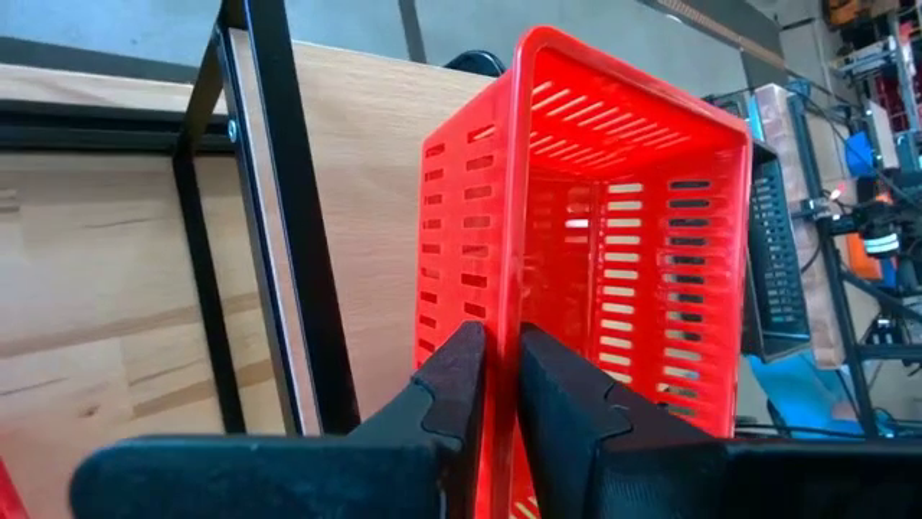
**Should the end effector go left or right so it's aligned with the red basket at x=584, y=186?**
Right

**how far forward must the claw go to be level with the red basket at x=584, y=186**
Approx. 0.094 m

